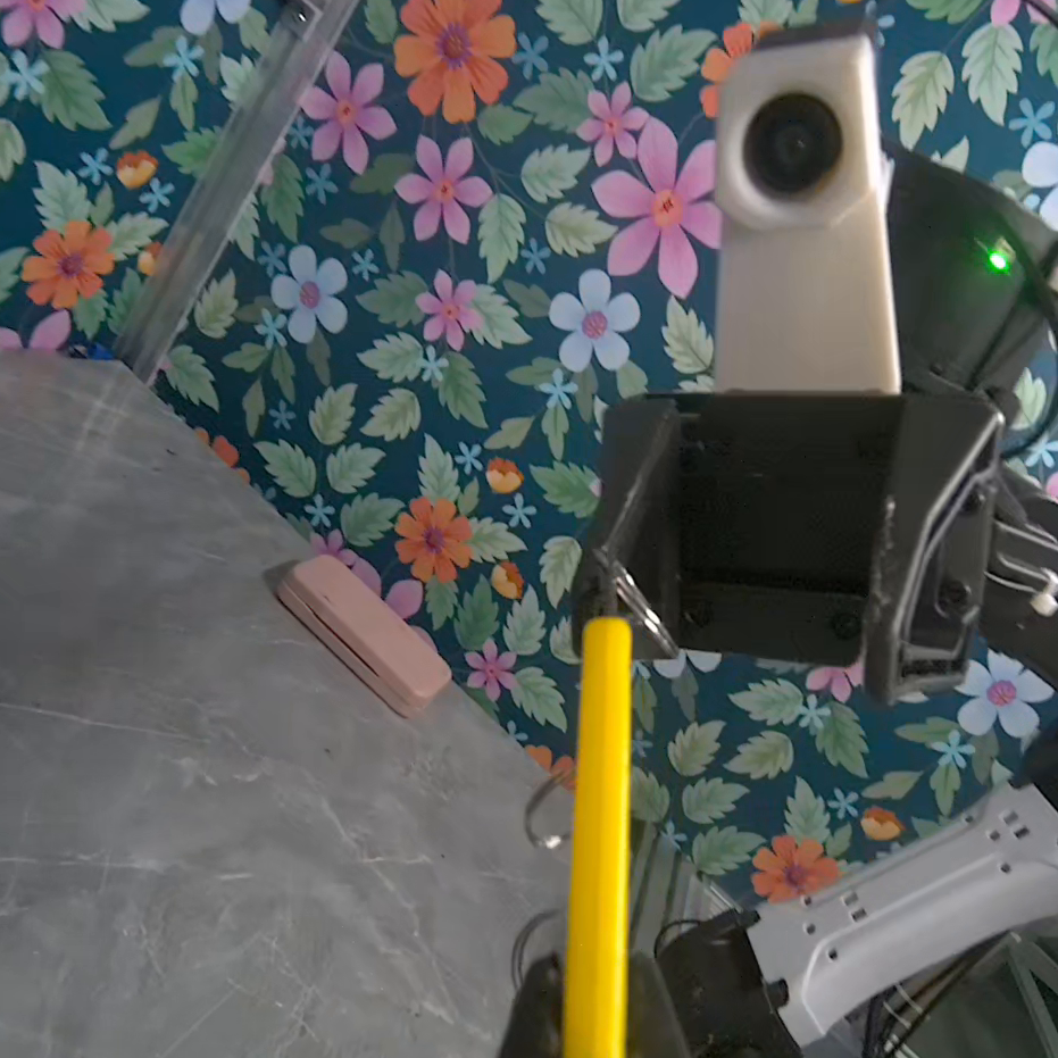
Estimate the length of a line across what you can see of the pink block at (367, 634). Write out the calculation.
Actual span ≈ 16.7 cm
Opposite edges: (290, 563), (435, 697)
Span in pixels = √((435 - 290)² + (697 - 563)²) = 197 px
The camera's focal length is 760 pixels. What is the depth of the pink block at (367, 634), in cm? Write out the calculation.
Depth = focal length · actual span / span in pixels = 760 · 16.7 / 197 = 64.4 cm
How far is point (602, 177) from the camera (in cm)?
70.7
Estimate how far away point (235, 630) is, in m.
0.606
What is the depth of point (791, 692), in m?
0.758
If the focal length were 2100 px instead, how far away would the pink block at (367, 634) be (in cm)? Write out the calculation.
Depth = focal length · actual span / span in pixels = 2100 · 16.7 / 197 = 178.0 cm
